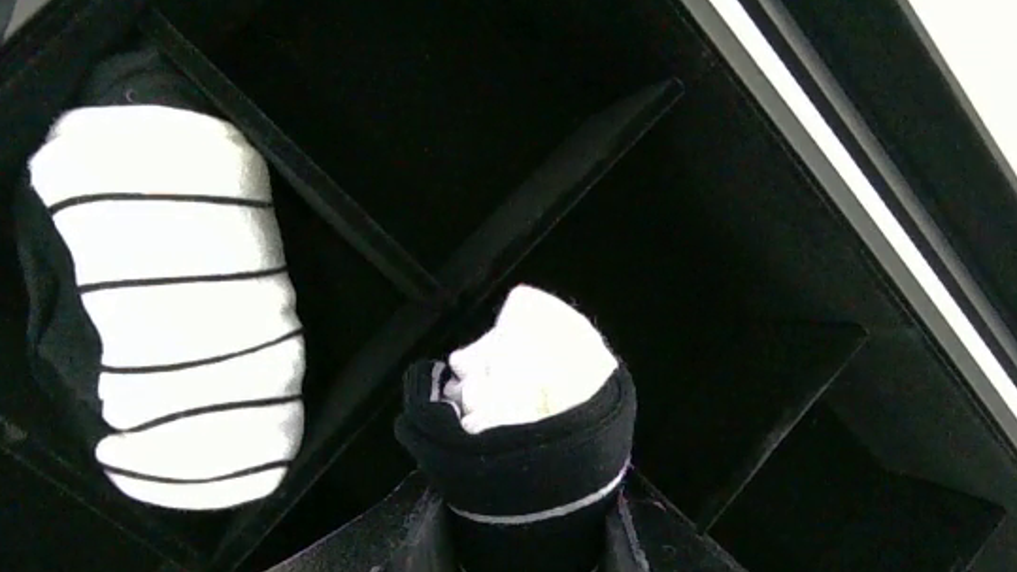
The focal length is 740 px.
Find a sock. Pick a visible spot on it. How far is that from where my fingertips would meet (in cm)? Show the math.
Where the fingertips would meet: pixel (535, 464), depth: about 14.9 cm
Sock: pixel (163, 325), depth: about 14.7 cm
Forward = object depth - fingertip depth = 14.7 - 14.9 = -0.2 cm
Right of the fingertips: about -7.4 cm
Down from the fingertips: about -2.8 cm
Distance = sqrt(forward^2 + right^2 + down^2) = sqrt((-0.2)^2 + (-7.4)^2 + (-2.8)^2) = 7.9 cm
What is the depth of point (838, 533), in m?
0.27
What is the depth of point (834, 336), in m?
0.21
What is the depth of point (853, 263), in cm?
18.1
